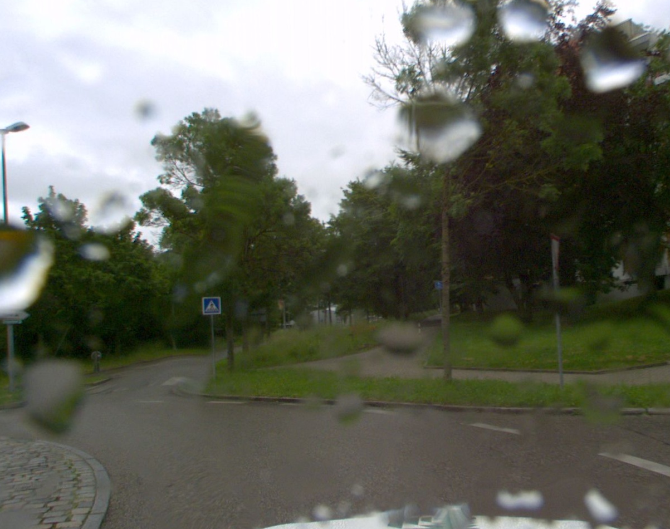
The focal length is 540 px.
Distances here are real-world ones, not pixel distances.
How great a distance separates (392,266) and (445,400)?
38.7 m

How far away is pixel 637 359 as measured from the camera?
40.7 ft

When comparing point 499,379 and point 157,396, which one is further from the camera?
point 157,396

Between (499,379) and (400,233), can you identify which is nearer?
(499,379)

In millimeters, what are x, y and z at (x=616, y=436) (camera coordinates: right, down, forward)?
(3595, 2156, 6241)

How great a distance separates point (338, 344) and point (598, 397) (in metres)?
19.7

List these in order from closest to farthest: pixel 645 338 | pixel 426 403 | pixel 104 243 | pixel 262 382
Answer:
pixel 426 403, pixel 645 338, pixel 262 382, pixel 104 243

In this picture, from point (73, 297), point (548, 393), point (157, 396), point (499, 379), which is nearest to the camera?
point (548, 393)

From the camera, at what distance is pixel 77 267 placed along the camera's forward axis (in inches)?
1627

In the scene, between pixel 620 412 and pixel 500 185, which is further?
pixel 500 185

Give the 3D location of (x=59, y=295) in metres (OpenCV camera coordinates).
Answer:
(-16.18, 1.99, 35.90)

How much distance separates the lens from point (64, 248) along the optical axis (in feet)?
120

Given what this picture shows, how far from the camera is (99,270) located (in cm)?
4152

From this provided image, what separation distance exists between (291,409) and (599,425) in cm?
662

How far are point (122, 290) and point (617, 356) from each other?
36.8 m

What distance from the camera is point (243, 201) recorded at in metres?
18.5

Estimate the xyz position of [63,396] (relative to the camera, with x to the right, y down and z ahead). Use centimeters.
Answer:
(-1030, 518, 2279)

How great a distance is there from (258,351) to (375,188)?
1754 centimetres

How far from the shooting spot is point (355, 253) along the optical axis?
163 feet

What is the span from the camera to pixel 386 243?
51.2 meters

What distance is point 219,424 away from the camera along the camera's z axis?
402 inches

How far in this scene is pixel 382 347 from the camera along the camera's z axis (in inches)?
1069

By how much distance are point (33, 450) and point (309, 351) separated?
61.1 feet
